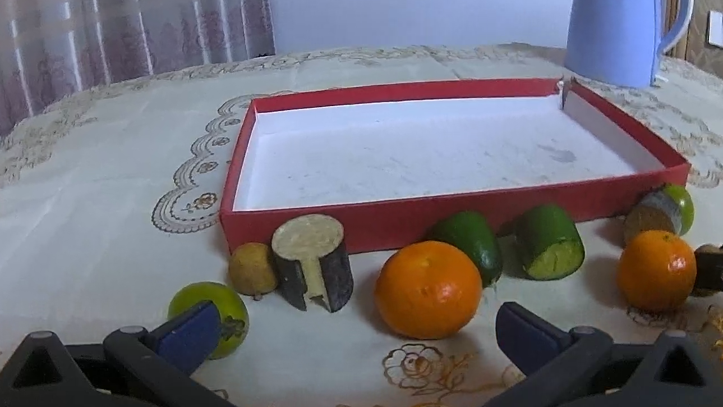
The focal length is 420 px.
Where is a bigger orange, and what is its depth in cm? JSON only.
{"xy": [428, 292], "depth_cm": 16.5}
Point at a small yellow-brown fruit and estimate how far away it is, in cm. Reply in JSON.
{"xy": [251, 269], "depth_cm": 19.5}
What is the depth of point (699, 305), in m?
0.17
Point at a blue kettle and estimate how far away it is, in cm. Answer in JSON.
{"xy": [618, 41], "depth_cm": 49.3}
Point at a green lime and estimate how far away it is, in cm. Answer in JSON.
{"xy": [677, 193], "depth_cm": 21.0}
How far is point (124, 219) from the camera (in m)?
0.27
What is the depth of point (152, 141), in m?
0.39
